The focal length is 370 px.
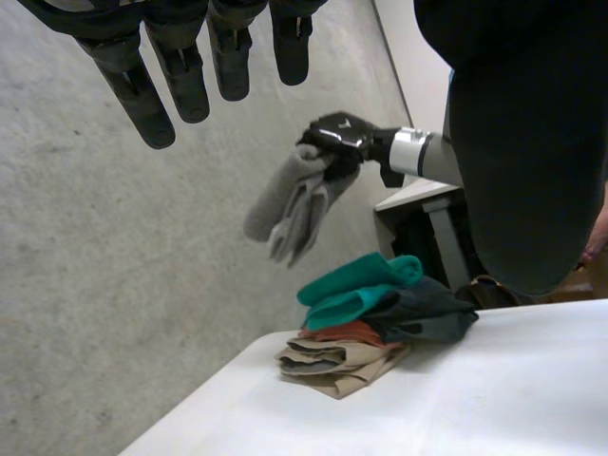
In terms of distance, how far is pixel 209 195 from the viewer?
3.230 feet

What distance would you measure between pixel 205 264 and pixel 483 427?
0.685 meters

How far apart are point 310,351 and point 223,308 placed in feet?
1.099

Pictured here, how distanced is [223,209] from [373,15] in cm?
209.9

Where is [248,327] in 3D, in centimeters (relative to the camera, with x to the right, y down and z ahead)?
(-15.0, 25.6, 99.2)

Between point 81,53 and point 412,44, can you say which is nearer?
point 81,53

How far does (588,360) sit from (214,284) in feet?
2.451

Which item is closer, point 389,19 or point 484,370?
point 484,370

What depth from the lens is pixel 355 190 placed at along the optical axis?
5.632ft

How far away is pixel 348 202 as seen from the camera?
5.329 feet

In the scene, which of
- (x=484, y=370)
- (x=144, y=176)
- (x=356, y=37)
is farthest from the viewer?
(x=356, y=37)

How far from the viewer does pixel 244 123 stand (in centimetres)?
116.8

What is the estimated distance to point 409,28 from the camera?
223.0 centimetres

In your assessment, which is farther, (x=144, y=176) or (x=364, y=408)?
(x=144, y=176)

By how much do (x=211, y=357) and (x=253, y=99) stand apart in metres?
0.816

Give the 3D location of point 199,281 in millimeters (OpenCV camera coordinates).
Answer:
(-253, 122, 898)

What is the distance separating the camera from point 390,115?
2330 mm

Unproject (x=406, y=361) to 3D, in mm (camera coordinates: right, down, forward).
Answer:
(170, 219, 623)

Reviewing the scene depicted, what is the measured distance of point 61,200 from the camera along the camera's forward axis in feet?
2.246

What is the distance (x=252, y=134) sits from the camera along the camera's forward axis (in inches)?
46.77

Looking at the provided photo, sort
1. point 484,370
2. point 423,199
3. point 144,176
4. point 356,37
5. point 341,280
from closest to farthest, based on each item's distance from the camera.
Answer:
point 484,370
point 341,280
point 144,176
point 423,199
point 356,37

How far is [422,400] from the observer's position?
1.688 ft

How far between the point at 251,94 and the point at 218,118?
8.22 inches
